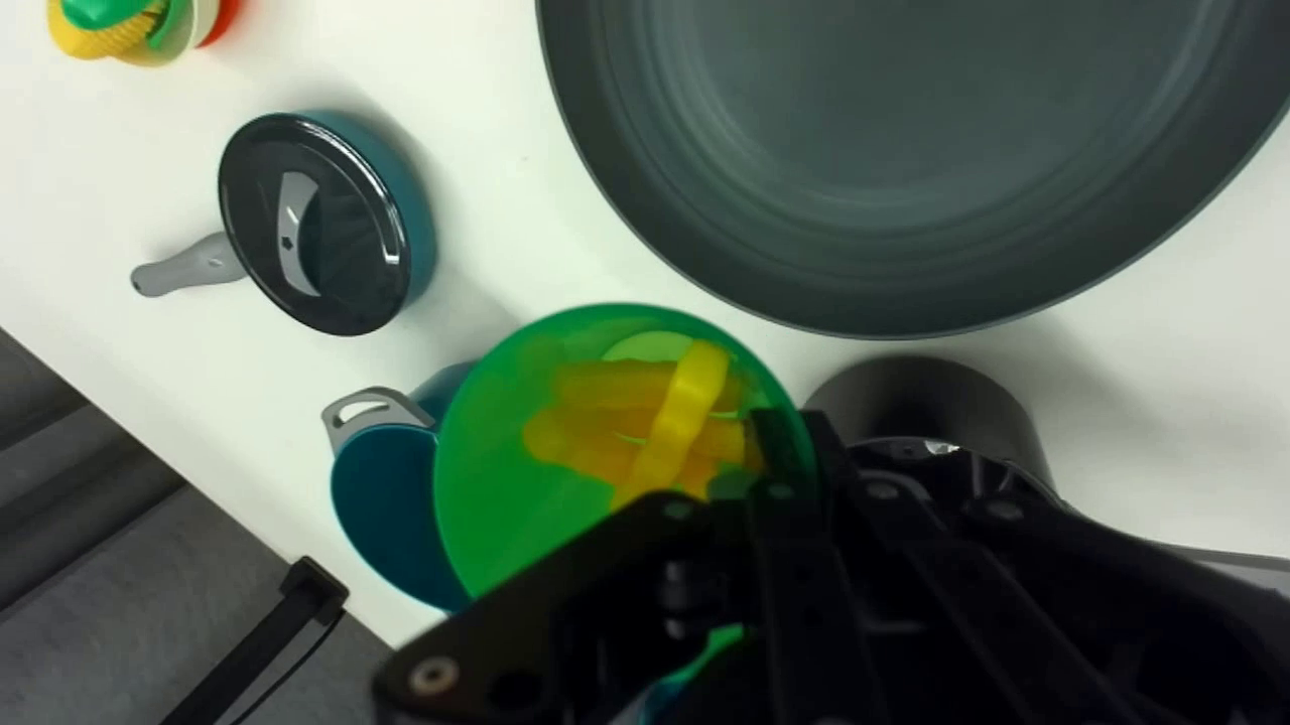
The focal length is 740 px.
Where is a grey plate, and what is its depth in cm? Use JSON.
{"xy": [893, 164], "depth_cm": 29.4}
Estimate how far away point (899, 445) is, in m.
0.255
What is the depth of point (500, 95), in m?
0.331
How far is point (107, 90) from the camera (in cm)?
38.8
